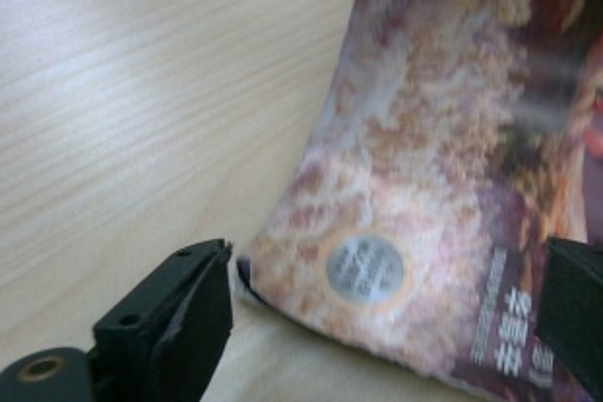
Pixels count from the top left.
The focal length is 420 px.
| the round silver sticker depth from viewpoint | 14cm |
